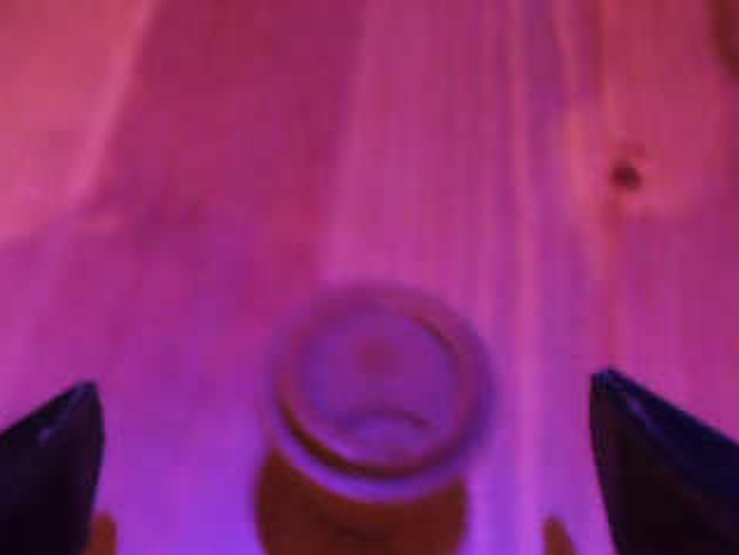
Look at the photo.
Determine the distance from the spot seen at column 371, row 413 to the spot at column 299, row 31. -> Approx. 9.7 centimeters.
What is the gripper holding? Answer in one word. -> Nothing
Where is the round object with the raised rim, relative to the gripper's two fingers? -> The round rimmed object is between the two dark gripper fingers.
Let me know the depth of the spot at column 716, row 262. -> Approx. 18.4 centimeters.
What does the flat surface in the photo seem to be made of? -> Wood with visible grain
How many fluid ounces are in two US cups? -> There are 16 US fluid ounces in two US cups.
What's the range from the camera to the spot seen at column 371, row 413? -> Approx. 13.7 centimeters.
